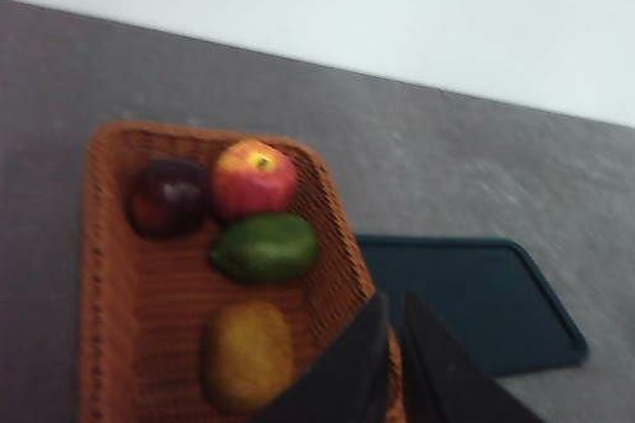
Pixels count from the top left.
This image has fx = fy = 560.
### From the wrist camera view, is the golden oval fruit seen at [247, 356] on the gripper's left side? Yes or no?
Yes.

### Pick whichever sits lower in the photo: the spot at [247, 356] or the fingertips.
The spot at [247, 356].

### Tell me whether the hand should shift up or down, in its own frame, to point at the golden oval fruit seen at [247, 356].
Down.

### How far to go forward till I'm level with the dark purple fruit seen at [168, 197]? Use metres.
0.288 m.

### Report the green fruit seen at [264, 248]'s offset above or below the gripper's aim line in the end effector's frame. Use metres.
0.133 m down.

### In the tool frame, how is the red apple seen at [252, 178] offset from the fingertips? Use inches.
4.6 in left, then 3.7 in down, then 12.7 in forward.

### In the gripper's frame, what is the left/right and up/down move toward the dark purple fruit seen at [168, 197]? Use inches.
6.8 in left, then 3.8 in down.

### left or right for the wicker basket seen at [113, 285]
Left.

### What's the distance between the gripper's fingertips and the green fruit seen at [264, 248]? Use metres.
0.323 m.

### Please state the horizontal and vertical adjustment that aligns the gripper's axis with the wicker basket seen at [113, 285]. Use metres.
0.180 m left, then 0.123 m down.

